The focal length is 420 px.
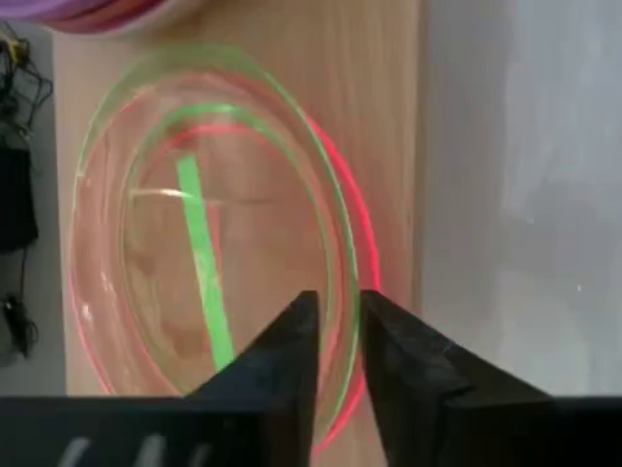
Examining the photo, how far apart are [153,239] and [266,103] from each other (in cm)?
7.2

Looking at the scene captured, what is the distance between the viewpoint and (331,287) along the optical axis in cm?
13.2

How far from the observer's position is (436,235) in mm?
255

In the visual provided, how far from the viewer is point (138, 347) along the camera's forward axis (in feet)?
0.569

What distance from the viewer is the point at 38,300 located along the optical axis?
1.991 metres

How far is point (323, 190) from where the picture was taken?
130 millimetres

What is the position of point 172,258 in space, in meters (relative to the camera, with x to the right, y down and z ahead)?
(-0.054, 0.010, 0.163)

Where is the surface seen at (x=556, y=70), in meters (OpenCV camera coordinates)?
(0.128, -0.085, 0.218)

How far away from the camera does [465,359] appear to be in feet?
0.216

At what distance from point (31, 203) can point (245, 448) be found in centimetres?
230.7

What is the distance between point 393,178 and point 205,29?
0.087 meters

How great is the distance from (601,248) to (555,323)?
0.046 meters

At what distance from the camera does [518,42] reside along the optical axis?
0.741 ft

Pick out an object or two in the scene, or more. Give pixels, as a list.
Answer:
- clear green small plate (202, 221)

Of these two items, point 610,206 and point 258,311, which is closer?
point 258,311

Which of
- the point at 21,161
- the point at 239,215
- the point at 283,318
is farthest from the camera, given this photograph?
the point at 21,161

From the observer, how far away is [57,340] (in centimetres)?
193.6
